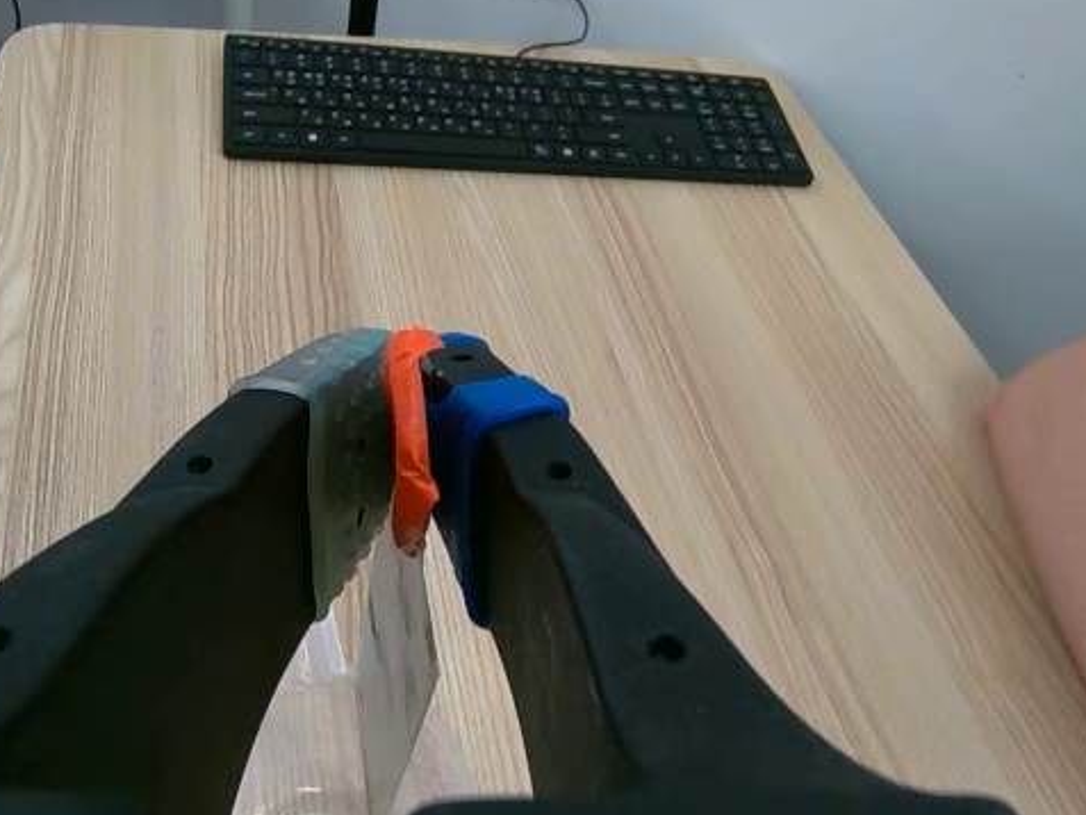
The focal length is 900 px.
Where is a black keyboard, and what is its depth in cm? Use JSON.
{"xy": [349, 103], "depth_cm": 58.7}
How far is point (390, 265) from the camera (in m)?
0.518
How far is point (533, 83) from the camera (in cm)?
64.5
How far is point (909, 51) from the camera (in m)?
0.680
